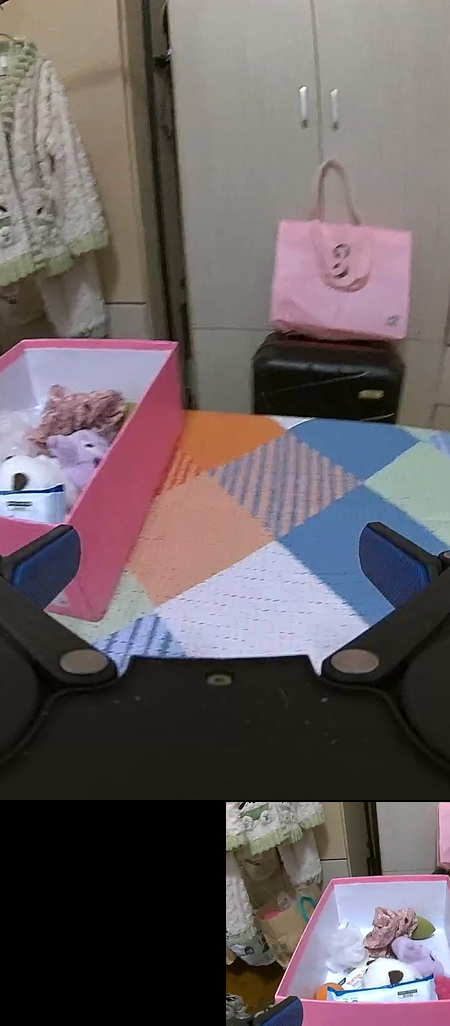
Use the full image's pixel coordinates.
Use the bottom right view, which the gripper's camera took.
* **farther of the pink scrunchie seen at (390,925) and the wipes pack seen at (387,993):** The pink scrunchie
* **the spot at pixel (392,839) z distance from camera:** 112.8 cm
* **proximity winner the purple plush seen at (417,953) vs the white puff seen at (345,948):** The purple plush
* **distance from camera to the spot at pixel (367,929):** 52.4 cm
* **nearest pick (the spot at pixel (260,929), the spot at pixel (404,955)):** The spot at pixel (404,955)
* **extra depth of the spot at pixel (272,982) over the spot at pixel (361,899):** 95.3 cm
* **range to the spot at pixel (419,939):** 47.6 cm
